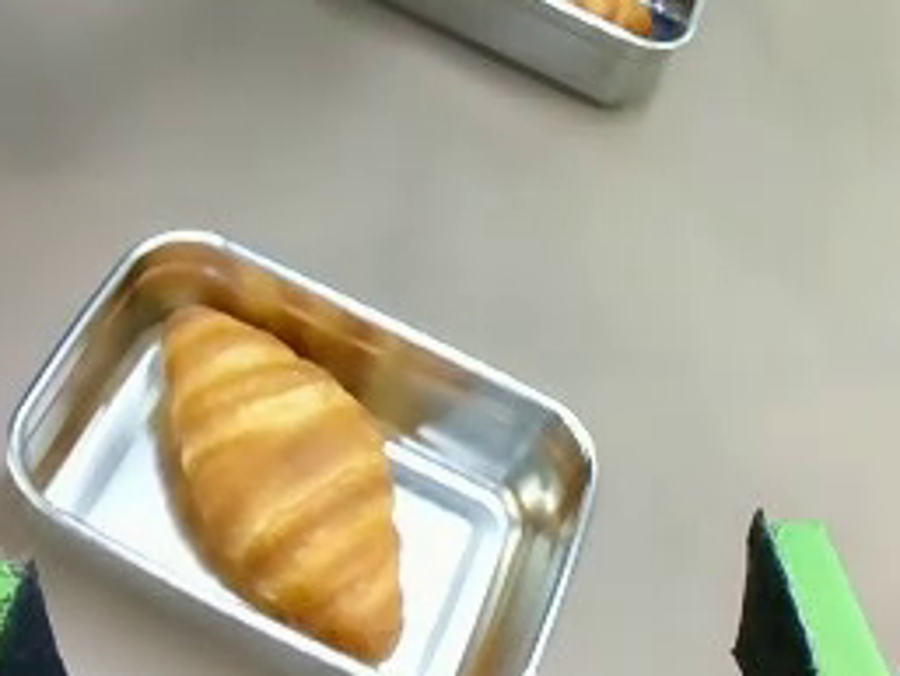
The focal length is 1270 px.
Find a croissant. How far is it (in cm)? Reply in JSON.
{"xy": [274, 453], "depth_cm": 42.3}
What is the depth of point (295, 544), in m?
0.41
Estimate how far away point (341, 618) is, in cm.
40.9
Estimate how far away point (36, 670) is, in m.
0.14
